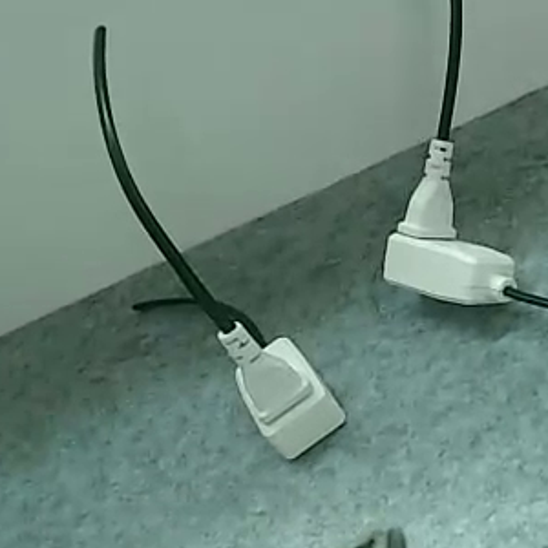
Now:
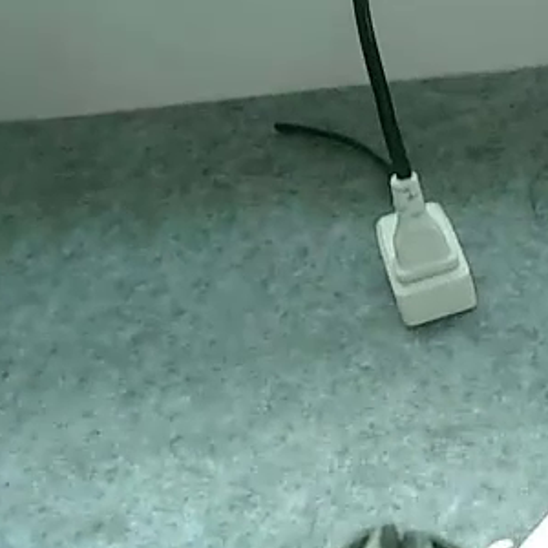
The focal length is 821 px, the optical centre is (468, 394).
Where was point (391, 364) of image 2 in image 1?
[283, 501]
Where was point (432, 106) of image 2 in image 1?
[268, 242]
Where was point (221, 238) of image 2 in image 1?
[107, 431]
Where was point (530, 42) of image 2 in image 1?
[338, 158]
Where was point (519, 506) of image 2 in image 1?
out of view
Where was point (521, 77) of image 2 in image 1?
[341, 191]
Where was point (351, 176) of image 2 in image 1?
[211, 332]
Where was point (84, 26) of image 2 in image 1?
out of view
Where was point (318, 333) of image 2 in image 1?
[212, 493]
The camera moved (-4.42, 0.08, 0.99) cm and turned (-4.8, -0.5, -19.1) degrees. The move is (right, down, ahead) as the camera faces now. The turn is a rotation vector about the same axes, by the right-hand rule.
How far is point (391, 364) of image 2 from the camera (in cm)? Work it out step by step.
Match in image 1: (283, 501)
Lens distortion: small
With the camera's turn undone = (283, 501) rotated by (4.8, 0.5, 19.1) degrees = (278, 368)
Parallax in x = 278 − 391 = -113 px
Pixels from centre = 278 − 468 = -190 px
Depth = (focal length × move right − pixels from centre × move ahead) / parallax = (821 × (-4.42) − (-190) × 0.99) / (-113) = (-3628.82 − (-188.1)) / (-113) = -3440.72 / (-113) = 30.4 cm
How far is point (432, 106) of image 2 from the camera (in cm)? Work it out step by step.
Match in image 1: (268, 242)
Lens distortion: small
With the camera's turn undone = (268, 242) rotated by (4.8, 0.5, 19.1) degrees = (345, 114)
Parallax in x = 345 − 432 = -87 px
Pixels from centre = 345 − 468 = -123 px
Depth = (focal length × move right − pixels from centre × move ahead) / parallax = (821 × (-4.42) − (-123) × 0.99) / (-87) = (-3628.82 − (-121.77)) / (-87) = -3507.05 / (-87) = 40.3 cm
